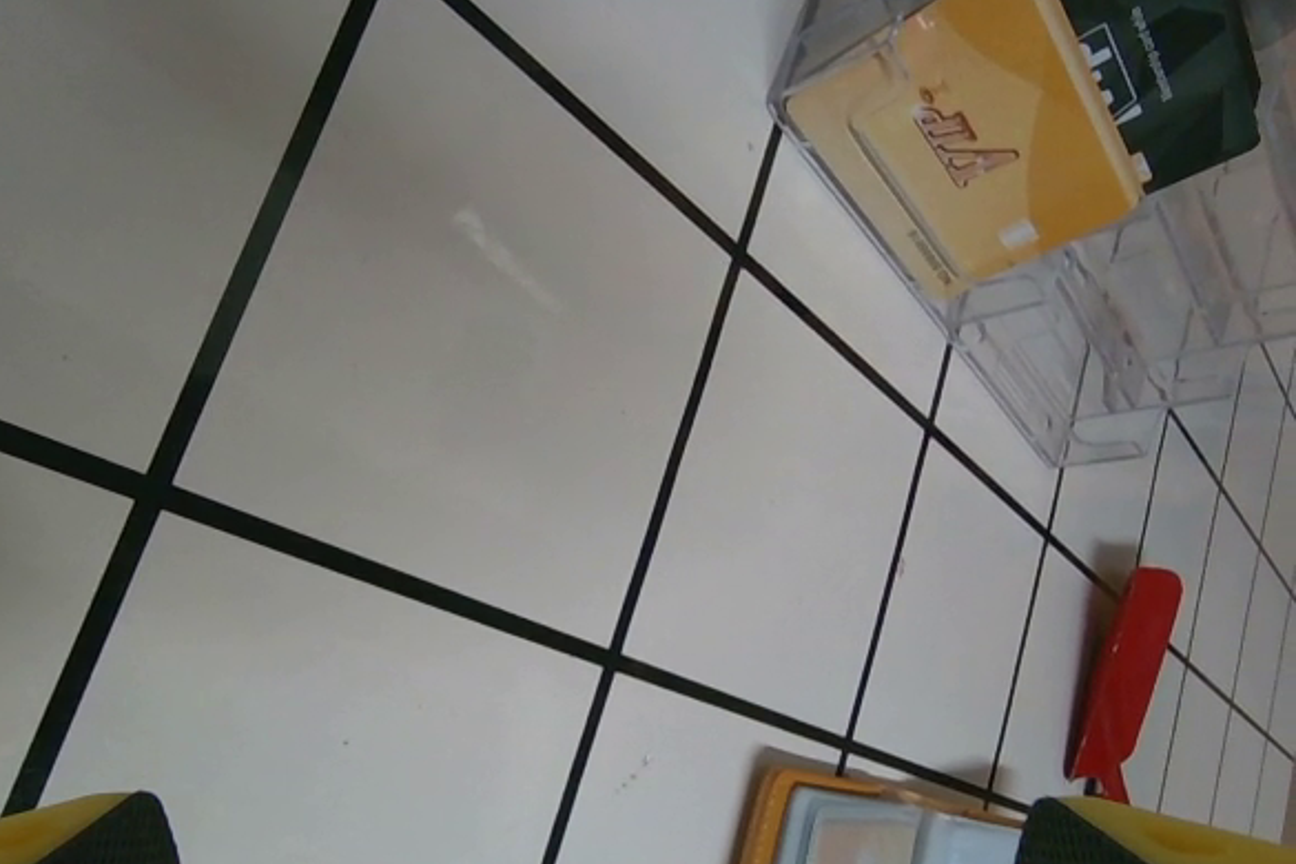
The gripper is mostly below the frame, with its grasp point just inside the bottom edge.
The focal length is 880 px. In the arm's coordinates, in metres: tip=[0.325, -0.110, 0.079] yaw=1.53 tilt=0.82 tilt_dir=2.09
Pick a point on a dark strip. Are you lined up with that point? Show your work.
Dark strip: pixel (72, 683)
Going straight down, the gripper lands at: (310, 702)
Error right in the image ≈ -0.035 m
Error up in the image ≈ 0.009 m
Image right, in the arm's axes = (cos(yaw), sin(yaw)) = (cos(1.53), sin(1.53)) = (0.041, 0.999)
Image up, in the arm's axes = (-sin(yaw), cos(yaw)) = (-0.999, 0.041)
Move = error right · image right + error up · image up = -0.035 · (0.041, 0.999) + 0.009 · (-0.999, 0.041) = (-0.010, -0.035) m
Goal = tip + move = (0.325, -0.110) + (-0.010, -0.035) = (0.315, -0.145) m
Distance to move = √((-0.010)² + (-0.035)²) = 0.036 m
Lined up (within 0.02 m)? 0.036 ≥ 0.02, so no
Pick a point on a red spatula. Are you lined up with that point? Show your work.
Red spatula: pixel (1130, 661)
Going straight down, the gripper lands at: (310, 702)
Error right in the image ≈ 0.350 m
Error up in the image ≈ -0.043 m (measured in the arm's xy plane; from this camera angle, the point appears above the landing spot)
Image right, in the arm's axes = (cos(yaw), sin(yaw)) = (cos(1.53), sin(1.53)) = (0.041, 0.999)
Image up, in the arm's axes = (-sin(yaw), cos(yaw)) = (-0.999, 0.041)
Move = error right · image right + error up · image up = 0.350 · (0.041, 0.999) + (-0.043) · (-0.999, 0.041) = (0.057, 0.348) m
Goal = tip + move = (0.325, -0.110) + (0.057, 0.348) = (0.382, 0.238) m
Distance to move = √(0.057² + 0.348²) = 0.353 m
Lined up (within 0.02 m)? 0.353 ≥ 0.02, so no
